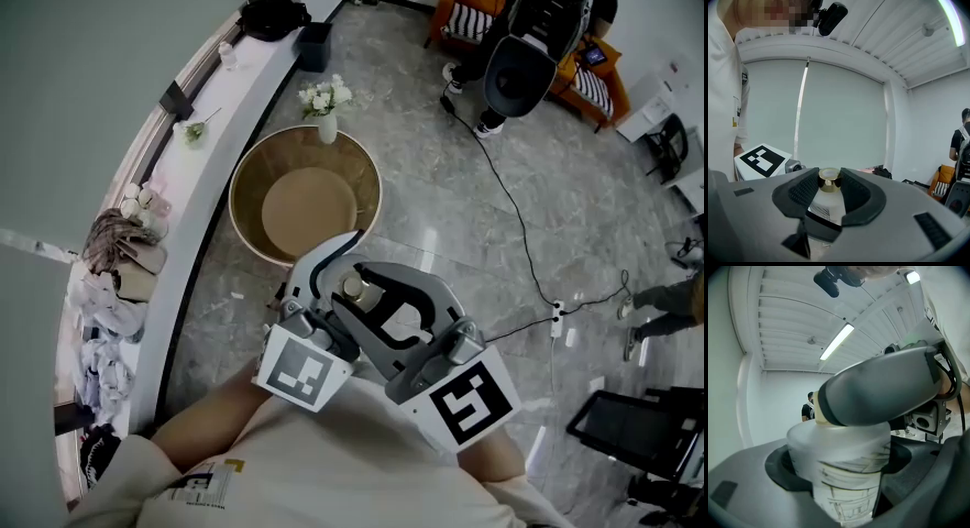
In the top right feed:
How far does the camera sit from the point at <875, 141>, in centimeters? About 147.8 cm
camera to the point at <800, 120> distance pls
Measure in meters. About 0.983 m
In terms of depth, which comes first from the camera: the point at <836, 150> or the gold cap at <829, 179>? The gold cap at <829, 179>
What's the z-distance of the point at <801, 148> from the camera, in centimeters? About 97.3 cm
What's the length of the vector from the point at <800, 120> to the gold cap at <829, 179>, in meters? About 1.043 m
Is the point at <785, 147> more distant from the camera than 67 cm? Yes
